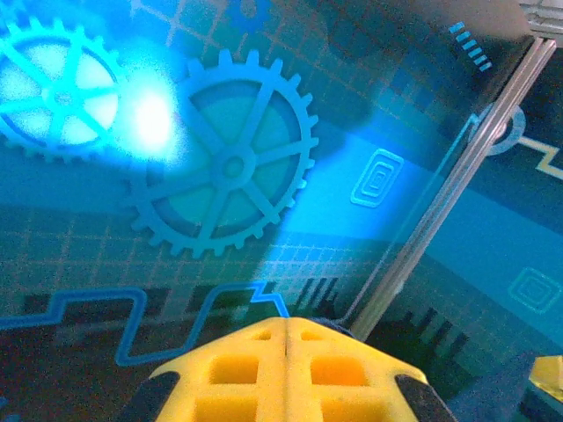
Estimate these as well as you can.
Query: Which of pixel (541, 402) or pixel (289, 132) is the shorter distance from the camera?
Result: pixel (289, 132)
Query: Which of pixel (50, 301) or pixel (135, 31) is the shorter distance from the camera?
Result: pixel (135, 31)
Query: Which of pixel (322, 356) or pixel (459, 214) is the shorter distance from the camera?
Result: pixel (322, 356)
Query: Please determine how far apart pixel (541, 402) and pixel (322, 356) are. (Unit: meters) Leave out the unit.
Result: 0.874
